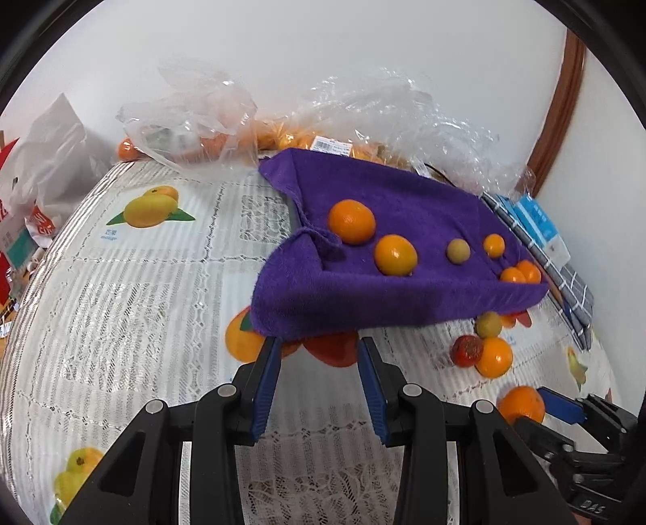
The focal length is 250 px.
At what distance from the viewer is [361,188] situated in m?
0.289

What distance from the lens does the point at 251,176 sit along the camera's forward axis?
264 mm

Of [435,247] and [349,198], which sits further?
[349,198]

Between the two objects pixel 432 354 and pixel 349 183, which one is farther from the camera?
pixel 349 183

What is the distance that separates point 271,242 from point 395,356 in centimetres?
12.7

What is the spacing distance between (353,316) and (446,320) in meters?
0.086

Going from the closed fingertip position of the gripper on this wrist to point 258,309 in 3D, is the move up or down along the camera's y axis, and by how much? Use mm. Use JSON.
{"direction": "up", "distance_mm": 19}

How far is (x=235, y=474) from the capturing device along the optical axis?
1.89 inches

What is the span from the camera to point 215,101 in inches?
6.78

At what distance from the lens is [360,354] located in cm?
10.7

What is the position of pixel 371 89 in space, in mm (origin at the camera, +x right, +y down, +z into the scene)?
(93, -337, 337)

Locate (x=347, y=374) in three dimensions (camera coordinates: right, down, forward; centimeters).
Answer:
(1.6, 5.4, 13.5)

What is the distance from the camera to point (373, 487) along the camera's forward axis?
0.091 metres

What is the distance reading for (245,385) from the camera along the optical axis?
8.0 centimetres

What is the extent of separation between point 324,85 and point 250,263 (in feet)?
1.169

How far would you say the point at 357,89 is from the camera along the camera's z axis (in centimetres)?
33.4

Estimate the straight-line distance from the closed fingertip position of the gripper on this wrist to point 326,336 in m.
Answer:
0.019

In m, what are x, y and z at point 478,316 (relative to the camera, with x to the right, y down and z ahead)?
(0.142, 0.033, 0.186)

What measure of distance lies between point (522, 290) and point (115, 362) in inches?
13.40

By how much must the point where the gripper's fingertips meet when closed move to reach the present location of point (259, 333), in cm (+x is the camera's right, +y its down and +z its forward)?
(-3.4, -0.4, 0.9)

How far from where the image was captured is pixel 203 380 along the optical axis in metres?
0.112

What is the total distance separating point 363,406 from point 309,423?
32 millimetres

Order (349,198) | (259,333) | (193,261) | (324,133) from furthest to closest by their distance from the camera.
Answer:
(324,133) → (349,198) → (193,261) → (259,333)

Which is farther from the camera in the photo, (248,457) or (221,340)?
(221,340)

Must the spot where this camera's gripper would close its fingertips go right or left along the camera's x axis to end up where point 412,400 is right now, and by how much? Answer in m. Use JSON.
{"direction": "right", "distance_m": 0.031}

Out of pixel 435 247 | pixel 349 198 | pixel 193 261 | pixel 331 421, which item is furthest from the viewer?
pixel 349 198

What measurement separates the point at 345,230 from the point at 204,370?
14.3 cm
